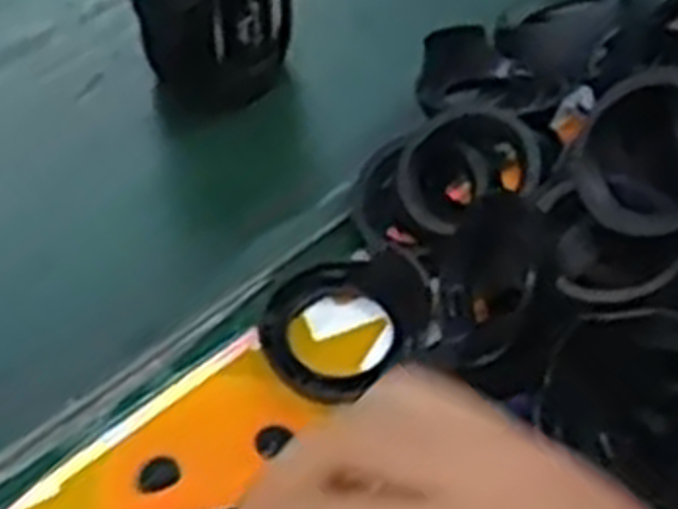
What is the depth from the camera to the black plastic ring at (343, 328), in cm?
52.6
